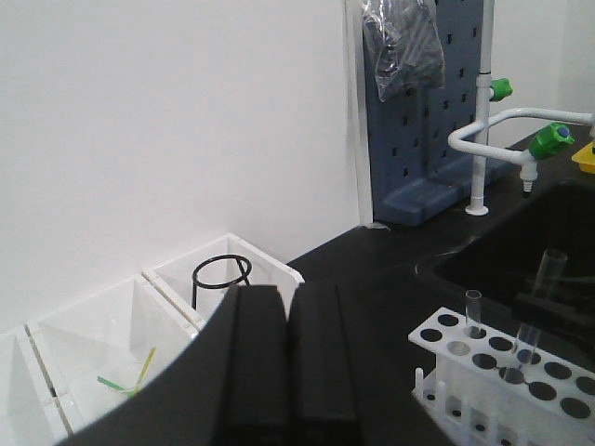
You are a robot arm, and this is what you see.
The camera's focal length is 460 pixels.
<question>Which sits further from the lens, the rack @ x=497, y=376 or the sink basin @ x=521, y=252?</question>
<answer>The sink basin.</answer>
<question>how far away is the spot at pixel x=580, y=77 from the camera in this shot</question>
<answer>49.8 inches.</answer>
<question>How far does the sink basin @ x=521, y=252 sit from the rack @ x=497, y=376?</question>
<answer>24.3 inches.</answer>
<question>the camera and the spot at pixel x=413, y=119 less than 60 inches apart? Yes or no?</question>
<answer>Yes.</answer>
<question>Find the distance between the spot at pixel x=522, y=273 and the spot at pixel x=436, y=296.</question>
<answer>16.0 inches.</answer>
